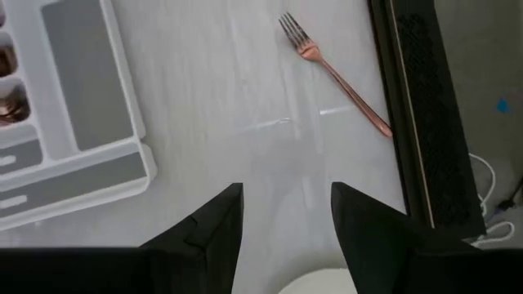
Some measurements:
1. Tell me whether the dark frame rail sits left of the fingers. Reply YES or NO.
NO.
2. Tell me whether the loose fork sits left of the fingers. Reply YES or NO.
NO.
3. Tell me whether the tray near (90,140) sits left of the fingers. Reply YES or NO.
YES.
4. Robot, how far up or down in your own frame do you need to shift to line up with the loose fork, in mm?
To line the gripper up with the loose fork in its own frame, it must move 25 millimetres up.
5. Moving forward 400 millimetres along where it's aimed, does the hand stay short of the tray? Reply YES or NO.
NO.
6. By how much should the gripper move forward to bring its tips level with the loose fork, in mm?
Along the tool axis, the loose fork sits beyond the tool tip by 257 millimetres.
